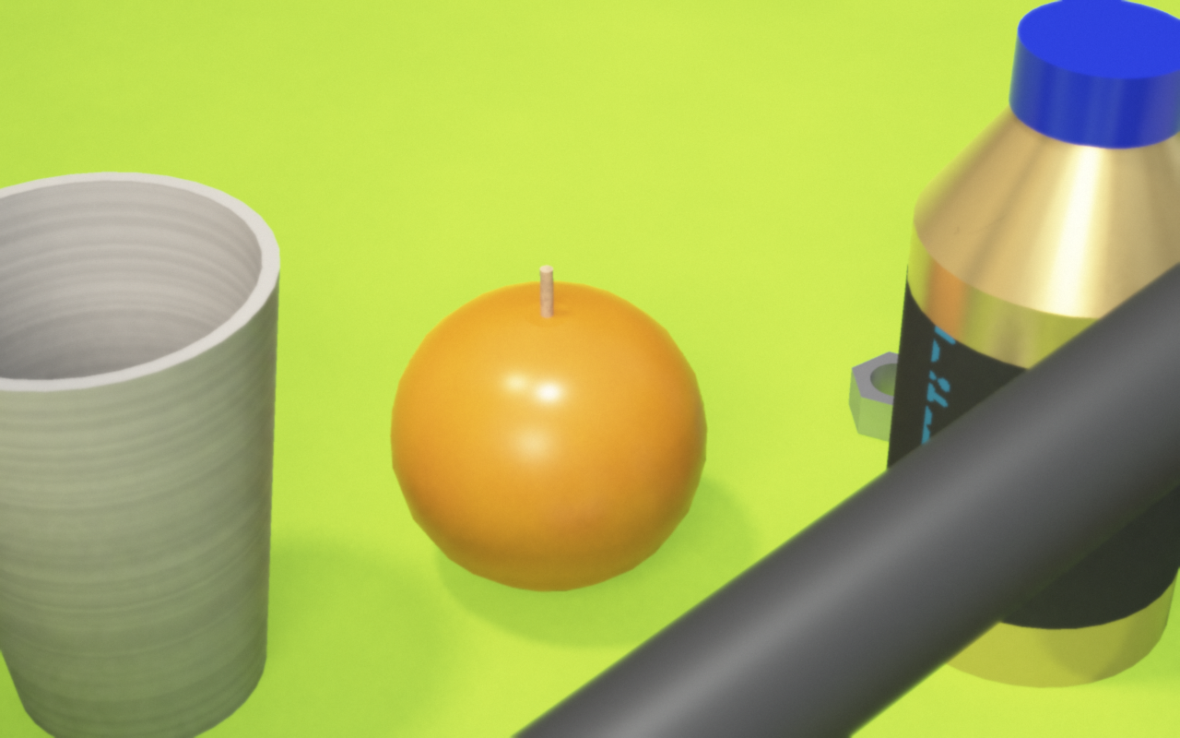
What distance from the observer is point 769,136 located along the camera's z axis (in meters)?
0.571

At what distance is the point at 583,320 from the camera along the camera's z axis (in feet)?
1.297

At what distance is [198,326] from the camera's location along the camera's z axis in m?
0.385

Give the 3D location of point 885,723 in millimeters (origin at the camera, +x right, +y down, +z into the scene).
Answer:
(55, 66, 388)

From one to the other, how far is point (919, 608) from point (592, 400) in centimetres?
16.1

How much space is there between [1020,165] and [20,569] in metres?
0.182

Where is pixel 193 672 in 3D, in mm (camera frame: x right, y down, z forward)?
(-71, 54, 374)

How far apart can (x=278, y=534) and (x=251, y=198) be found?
0.138 metres

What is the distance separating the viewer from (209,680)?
37.9cm

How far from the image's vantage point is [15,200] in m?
0.372

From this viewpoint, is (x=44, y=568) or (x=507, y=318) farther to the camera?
(x=507, y=318)

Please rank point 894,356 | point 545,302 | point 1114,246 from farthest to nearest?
1. point 894,356
2. point 545,302
3. point 1114,246

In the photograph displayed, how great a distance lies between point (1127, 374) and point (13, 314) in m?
0.216

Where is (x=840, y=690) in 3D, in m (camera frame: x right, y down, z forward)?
(0.027, 0.034, 0.224)

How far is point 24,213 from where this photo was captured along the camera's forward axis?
37.4 centimetres

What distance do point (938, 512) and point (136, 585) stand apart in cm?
16.9

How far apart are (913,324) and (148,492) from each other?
138 mm

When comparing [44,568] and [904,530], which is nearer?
[904,530]

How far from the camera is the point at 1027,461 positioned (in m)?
0.237

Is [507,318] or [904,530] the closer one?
[904,530]

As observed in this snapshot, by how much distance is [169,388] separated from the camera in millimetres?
331

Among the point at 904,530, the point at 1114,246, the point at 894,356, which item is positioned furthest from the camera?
the point at 894,356

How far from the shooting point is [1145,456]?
0.793 feet
